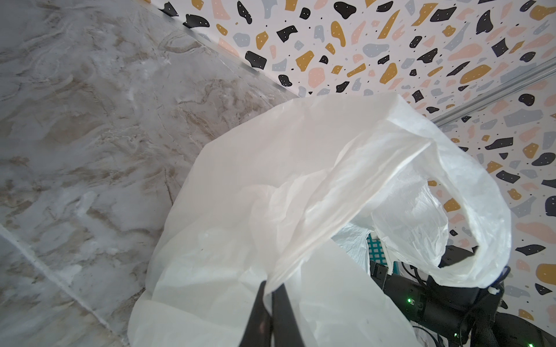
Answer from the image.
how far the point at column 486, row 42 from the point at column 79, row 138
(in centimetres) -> 85.9
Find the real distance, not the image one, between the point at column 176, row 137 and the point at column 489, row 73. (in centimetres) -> 84.9
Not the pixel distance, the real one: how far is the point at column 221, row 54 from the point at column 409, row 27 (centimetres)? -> 43.7
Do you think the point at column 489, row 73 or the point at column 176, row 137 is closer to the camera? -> point at column 176, row 137
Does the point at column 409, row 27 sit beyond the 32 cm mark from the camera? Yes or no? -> yes
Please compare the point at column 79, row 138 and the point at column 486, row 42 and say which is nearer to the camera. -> point at column 79, row 138
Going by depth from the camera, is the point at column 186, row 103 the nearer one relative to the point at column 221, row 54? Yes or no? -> yes
